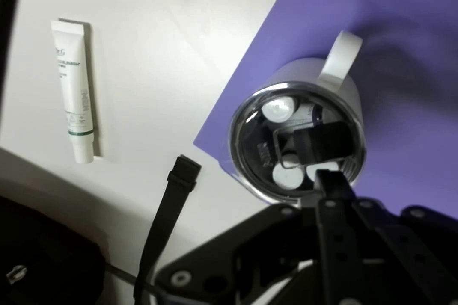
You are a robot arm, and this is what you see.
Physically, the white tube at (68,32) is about 5.6 in in length.
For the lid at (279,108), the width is 0.8 in.
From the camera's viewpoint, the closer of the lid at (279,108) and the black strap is the lid.
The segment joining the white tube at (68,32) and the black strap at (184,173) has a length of 6.7 in.
